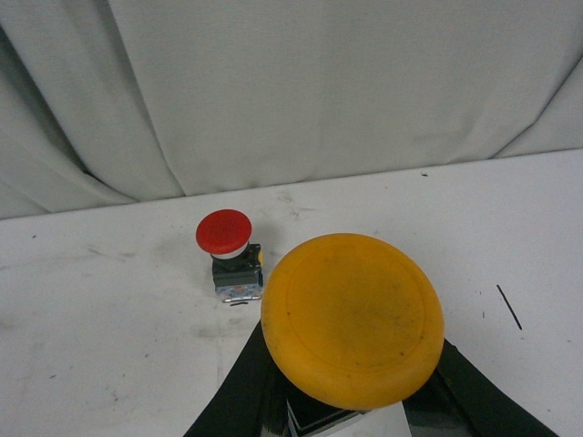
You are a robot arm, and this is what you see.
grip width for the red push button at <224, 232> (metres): 0.036
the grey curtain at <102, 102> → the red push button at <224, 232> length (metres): 0.134
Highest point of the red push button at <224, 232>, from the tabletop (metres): 0.075
